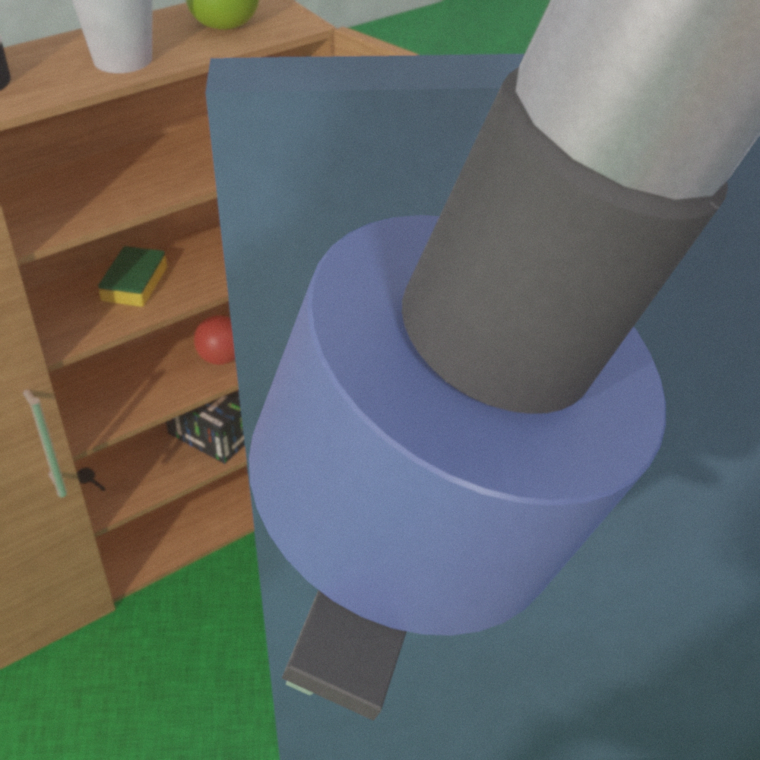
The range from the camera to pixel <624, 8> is 147 millimeters.
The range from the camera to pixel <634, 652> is 462 millimeters.
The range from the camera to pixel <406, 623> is 221 millimeters.
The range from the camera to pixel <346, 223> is 294 millimeters.
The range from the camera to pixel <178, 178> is 1193 millimeters.
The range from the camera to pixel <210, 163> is 1219 millimeters.
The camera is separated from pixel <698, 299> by 322 millimeters.
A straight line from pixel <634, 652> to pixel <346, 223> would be 270 millimeters long.
